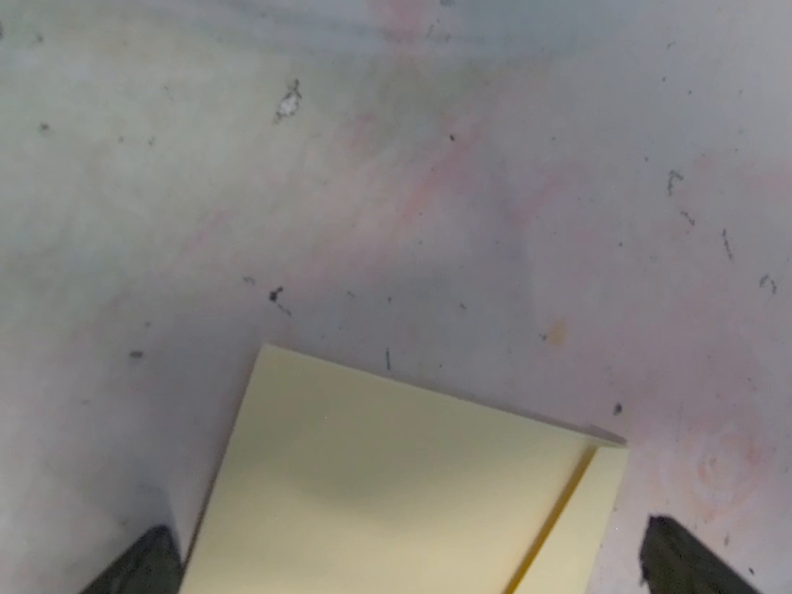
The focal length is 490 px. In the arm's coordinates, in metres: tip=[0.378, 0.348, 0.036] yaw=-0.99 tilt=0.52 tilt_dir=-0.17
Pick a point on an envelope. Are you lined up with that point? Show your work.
Envelope: at (400, 535)
Spot straight below the gripper: (367, 494)
Offset right in the picture ~ 0.008 m
Offset up in the picture ~ -0.011 m
Picture right, in the arm's axes = (cos(yaw), sin(yaw)) = (cos(-0.99), sin(-0.99)) = (0.549, -0.836)
Picture up, in the arm's axes = (-sin(yaw), cos(yaw)) = (0.836, 0.549)
Move = offset right * picture right + offset up * picture up = 0.008 * (0.549, -0.836) + (-0.011) * (0.836, 0.549) = (-0.005, -0.013) m
Goal = tip + move = (0.378, 0.348) + (-0.005, -0.013) = (0.373, 0.335) m
Length of the move = sqrt((-0.005)**2 + (-0.013)**2) = 0.014 m
Lined up (within 0.02 m)? 0.014 < 0.02, so yes
